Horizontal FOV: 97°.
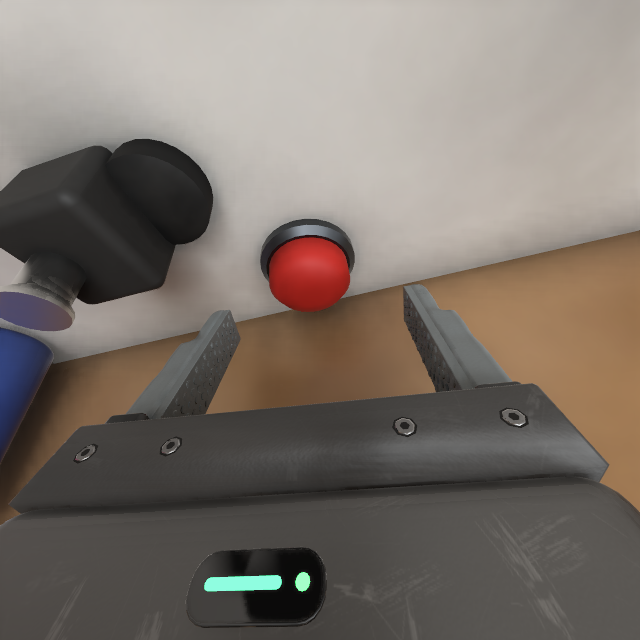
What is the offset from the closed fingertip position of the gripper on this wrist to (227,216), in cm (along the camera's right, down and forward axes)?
(-5.2, -5.7, 1.1)

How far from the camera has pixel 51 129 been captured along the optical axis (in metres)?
0.122

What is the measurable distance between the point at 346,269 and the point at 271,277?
1.81 inches

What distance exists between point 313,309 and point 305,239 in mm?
47

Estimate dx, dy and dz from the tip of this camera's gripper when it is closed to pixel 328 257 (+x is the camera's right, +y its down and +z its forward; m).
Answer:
(0.007, -0.033, 0.011)

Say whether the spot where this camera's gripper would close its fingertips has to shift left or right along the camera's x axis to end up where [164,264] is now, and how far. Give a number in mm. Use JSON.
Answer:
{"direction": "left", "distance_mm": 79}

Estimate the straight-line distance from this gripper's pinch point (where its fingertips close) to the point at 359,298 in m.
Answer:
0.085

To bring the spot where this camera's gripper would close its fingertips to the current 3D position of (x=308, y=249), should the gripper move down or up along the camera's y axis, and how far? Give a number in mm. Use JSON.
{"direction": "up", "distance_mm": 37}

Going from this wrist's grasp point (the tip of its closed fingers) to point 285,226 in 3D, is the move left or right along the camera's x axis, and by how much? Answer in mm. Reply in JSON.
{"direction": "left", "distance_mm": 19}

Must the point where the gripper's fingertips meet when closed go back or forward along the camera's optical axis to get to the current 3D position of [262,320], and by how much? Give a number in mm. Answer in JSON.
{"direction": "forward", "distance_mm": 88}

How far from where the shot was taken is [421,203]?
16.9cm

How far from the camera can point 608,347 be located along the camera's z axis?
16.6cm

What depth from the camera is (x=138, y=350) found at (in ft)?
0.841

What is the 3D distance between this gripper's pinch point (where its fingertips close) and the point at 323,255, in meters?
0.036

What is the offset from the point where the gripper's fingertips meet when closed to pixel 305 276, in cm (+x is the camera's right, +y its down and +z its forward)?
(-0.7, -2.2, 1.2)

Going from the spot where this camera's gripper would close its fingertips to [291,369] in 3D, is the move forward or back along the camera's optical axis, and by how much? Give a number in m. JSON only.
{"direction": "forward", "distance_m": 0.056}

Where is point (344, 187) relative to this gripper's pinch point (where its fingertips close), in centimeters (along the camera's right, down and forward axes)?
(1.5, -7.0, 0.4)

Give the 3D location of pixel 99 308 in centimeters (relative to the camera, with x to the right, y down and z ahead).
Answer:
(-16.9, -0.9, 21.6)

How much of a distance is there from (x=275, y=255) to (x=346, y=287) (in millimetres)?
49

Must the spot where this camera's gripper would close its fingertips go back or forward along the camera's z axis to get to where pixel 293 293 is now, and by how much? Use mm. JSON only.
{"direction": "forward", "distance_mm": 21}
